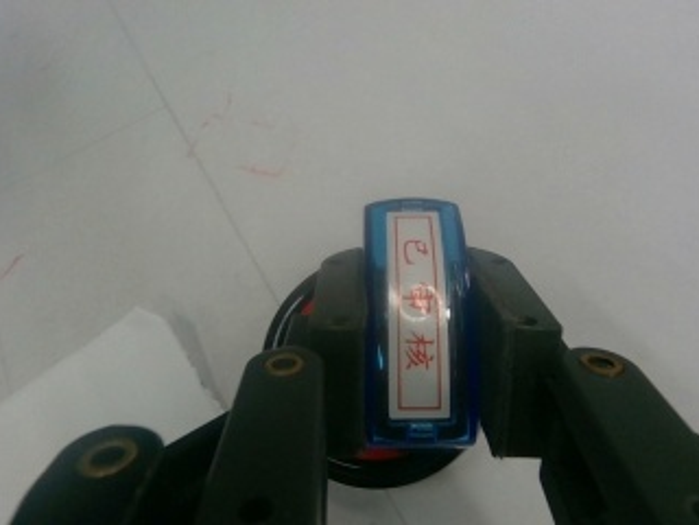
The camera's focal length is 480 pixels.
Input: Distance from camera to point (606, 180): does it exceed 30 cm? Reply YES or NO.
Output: NO
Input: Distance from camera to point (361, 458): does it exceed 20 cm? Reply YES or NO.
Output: NO
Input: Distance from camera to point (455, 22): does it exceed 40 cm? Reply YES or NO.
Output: NO
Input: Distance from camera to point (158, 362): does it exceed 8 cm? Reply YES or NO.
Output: YES
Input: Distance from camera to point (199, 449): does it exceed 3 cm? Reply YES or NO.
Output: YES
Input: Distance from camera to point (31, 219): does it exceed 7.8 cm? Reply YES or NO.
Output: YES
